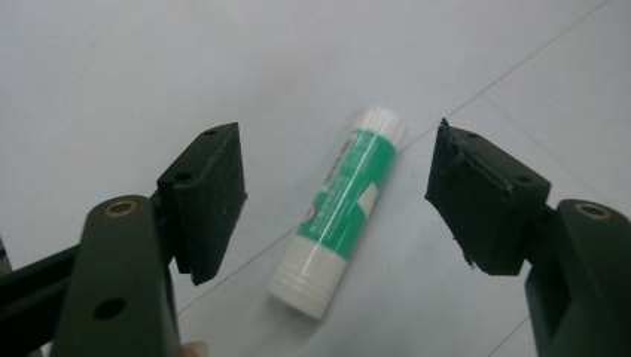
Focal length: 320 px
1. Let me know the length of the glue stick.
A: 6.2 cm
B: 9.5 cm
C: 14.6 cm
B
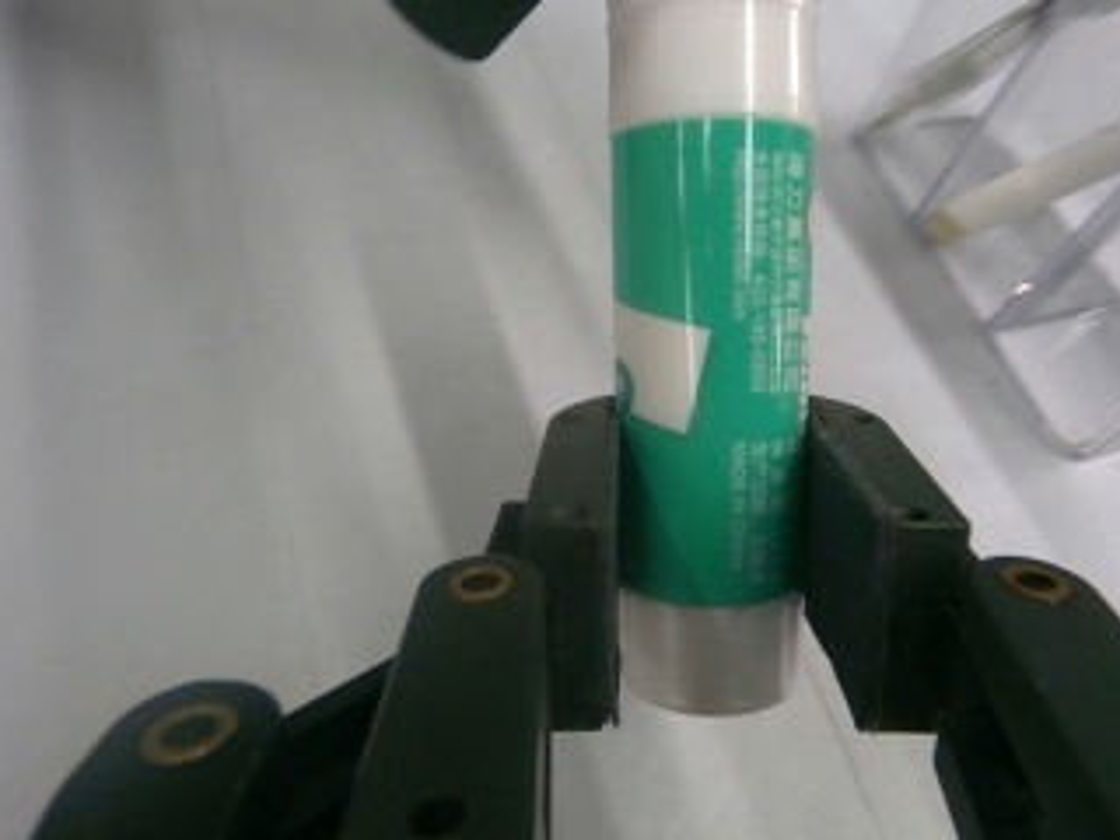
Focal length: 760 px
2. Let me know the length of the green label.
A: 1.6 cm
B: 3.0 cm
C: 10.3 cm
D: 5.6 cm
D
